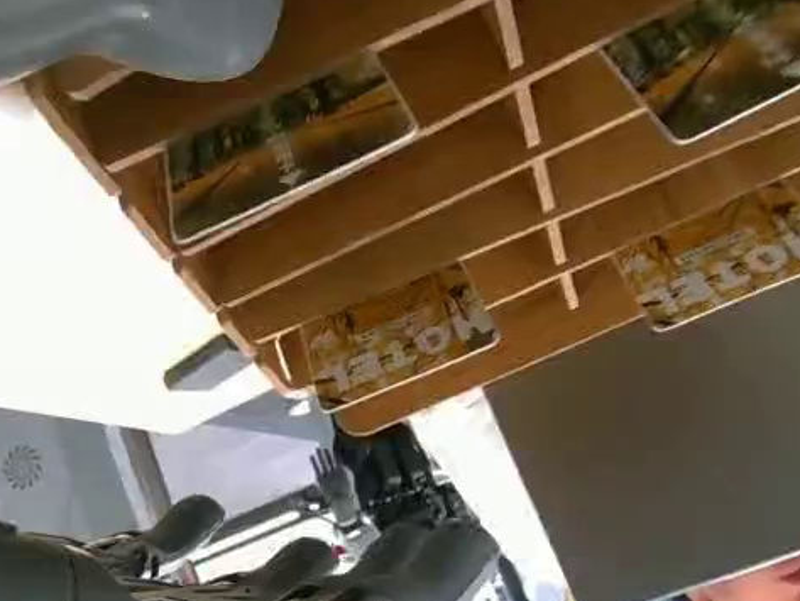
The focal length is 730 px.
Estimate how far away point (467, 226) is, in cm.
22.5
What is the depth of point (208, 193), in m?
0.158
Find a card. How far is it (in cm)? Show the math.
Pixel: (306, 134)
Opposite edges: (169, 198), (397, 93)
Apparent size = sqrt((397 - 169)^2 + (198 - 93)^2) = 251 px
Physical size ≈ 5.4 cm
Distance = focal length * physical size / apparent size = 730 * 5.4 / 251 = 15.7 cm
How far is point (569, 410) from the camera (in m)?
0.352
